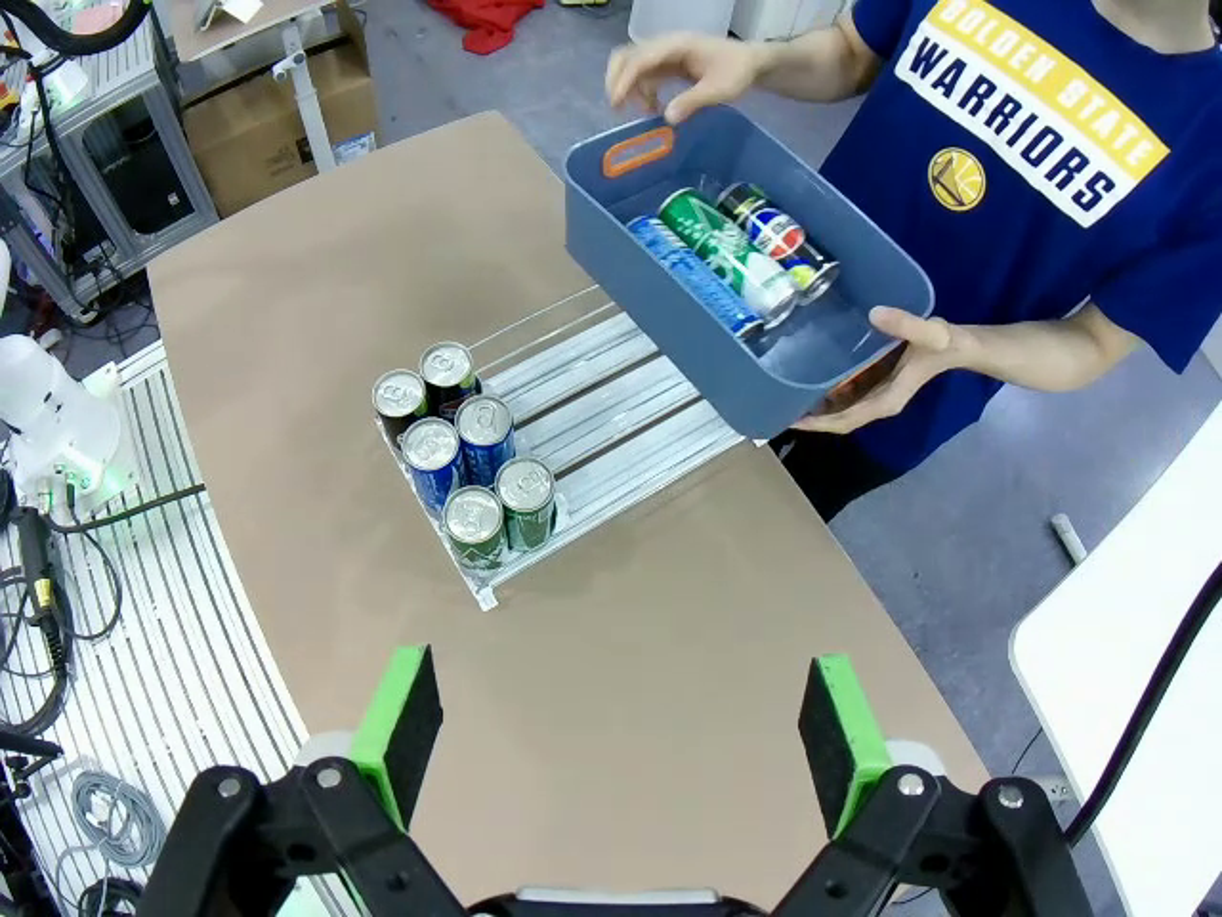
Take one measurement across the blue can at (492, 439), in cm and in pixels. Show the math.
Real size ~ 4.6 cm
Opposite edges: (462, 447), (512, 435)
Size in pixels = sqrt((512 - 462)**2 + (447 - 435)**2) = 51 px
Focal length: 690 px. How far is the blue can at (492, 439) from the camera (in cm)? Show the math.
Distance = focal length * real size / size in pixels = 690 * 4.6 / 51 = 62.2 cm
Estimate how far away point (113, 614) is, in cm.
75.1
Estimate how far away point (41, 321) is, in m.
1.675
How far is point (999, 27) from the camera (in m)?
0.447
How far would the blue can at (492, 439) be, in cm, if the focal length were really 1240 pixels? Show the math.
Distance = focal length * real size / size in pixels = 1240 * 4.6 / 51 = 111.8 cm
